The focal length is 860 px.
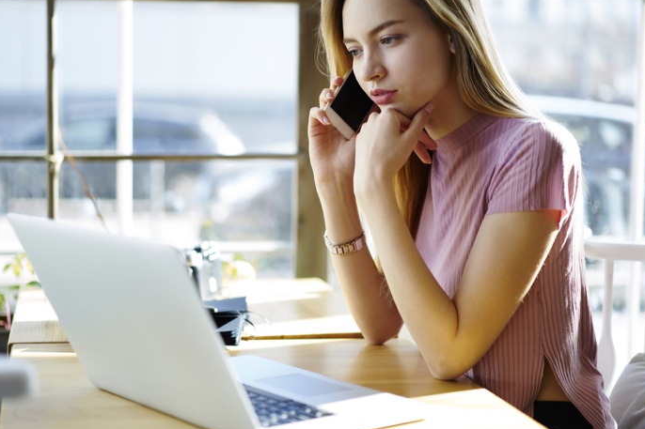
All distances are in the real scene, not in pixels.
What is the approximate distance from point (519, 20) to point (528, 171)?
190 cm

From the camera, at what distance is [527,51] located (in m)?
3.19

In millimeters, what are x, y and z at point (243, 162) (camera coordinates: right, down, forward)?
(-247, -161, 2654)

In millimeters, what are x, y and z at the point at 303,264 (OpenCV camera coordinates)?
(-59, 153, 2616)

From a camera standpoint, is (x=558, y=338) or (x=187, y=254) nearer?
(x=558, y=338)

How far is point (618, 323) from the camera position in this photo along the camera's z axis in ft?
10.4

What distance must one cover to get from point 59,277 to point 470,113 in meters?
0.79

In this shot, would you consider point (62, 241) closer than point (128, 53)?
Yes

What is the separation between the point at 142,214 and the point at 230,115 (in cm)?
42

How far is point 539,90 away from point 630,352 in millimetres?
999

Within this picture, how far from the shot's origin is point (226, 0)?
2.54 metres

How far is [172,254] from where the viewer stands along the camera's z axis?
803 mm

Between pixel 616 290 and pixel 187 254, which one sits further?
pixel 616 290

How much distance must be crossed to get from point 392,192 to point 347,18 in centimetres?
39

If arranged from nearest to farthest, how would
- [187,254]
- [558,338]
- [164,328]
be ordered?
[164,328], [558,338], [187,254]

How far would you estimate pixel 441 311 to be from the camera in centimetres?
124

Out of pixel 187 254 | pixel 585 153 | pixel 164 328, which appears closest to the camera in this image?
pixel 164 328

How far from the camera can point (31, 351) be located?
1392mm

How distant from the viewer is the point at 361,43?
1.49 metres

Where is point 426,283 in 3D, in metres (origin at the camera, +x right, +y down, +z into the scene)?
(0.15, 0.10, 1.25)

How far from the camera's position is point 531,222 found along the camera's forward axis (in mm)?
1282

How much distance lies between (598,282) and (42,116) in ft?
6.79

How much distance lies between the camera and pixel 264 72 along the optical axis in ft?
8.76
